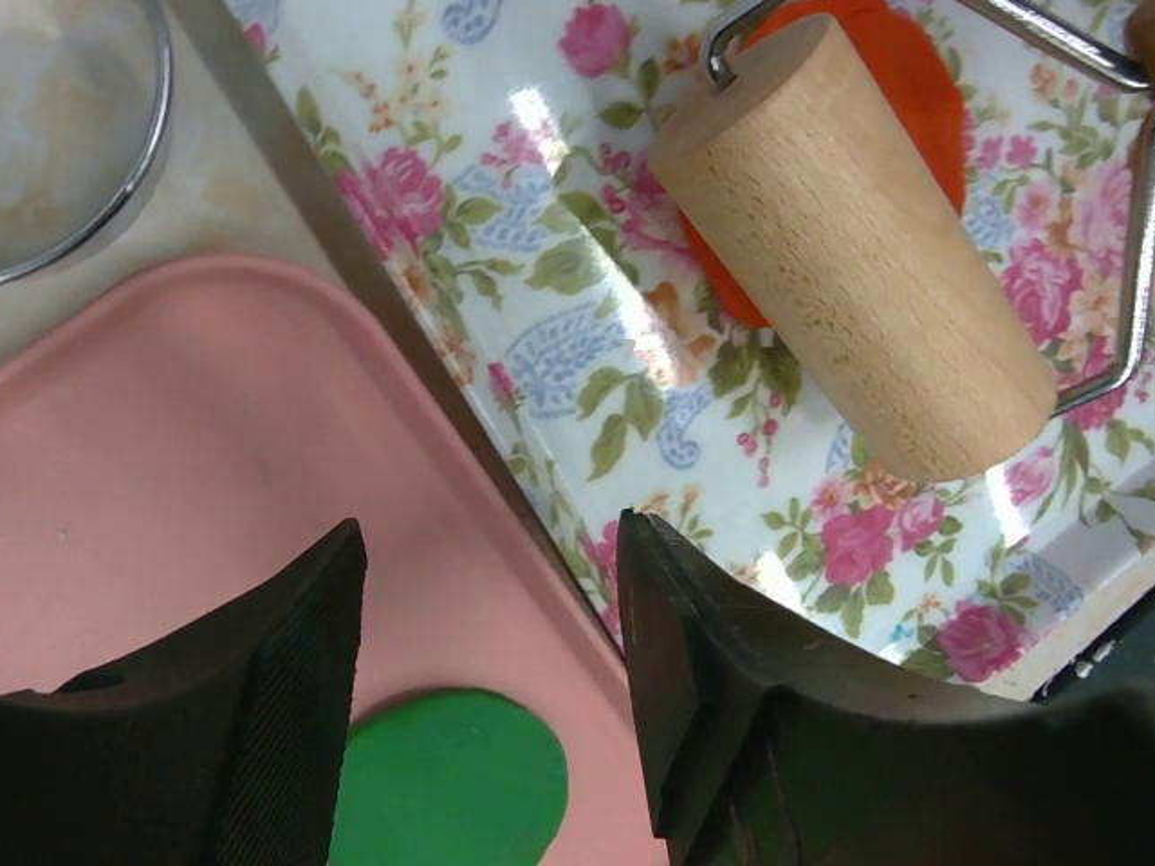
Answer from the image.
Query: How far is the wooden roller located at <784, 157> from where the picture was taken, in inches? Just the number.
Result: 5.4
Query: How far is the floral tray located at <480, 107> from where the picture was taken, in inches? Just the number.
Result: 6.3
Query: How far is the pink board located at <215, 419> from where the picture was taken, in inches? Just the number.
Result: 6.2
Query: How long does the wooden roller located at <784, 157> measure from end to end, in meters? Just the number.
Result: 0.095
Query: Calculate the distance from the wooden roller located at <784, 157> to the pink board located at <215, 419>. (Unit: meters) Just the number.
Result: 0.119
